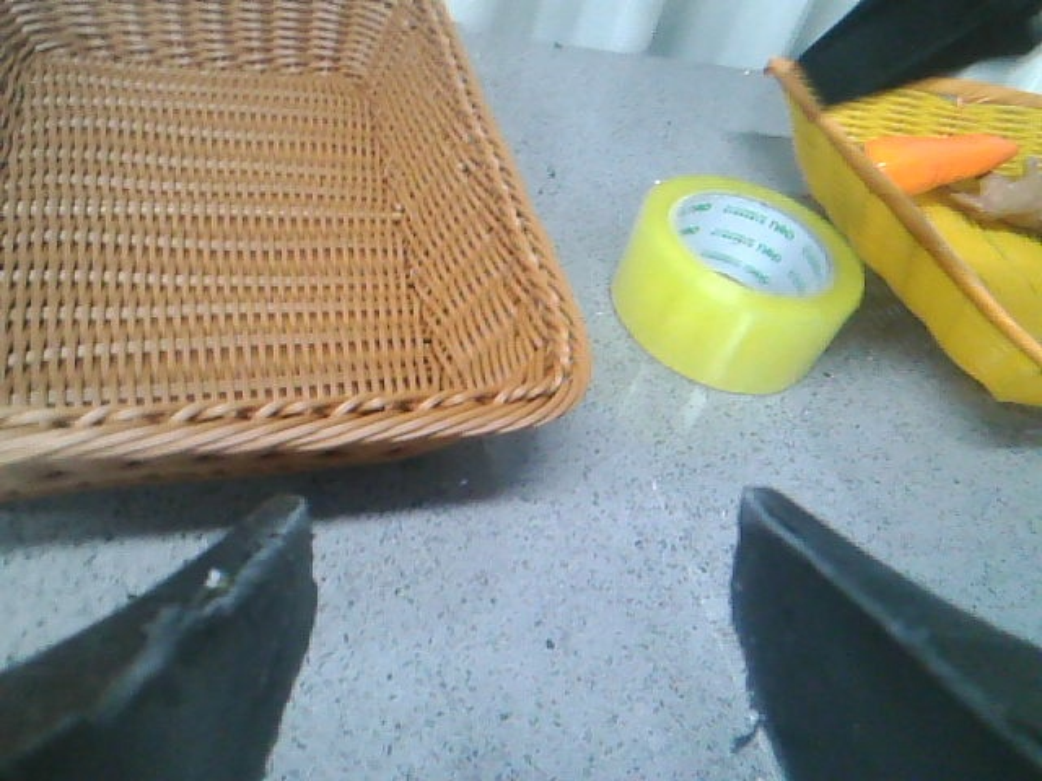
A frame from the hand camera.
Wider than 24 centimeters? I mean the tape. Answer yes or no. no
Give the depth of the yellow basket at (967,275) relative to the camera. About 37.3 centimeters.
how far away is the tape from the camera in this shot Its depth is about 34.7 centimeters.
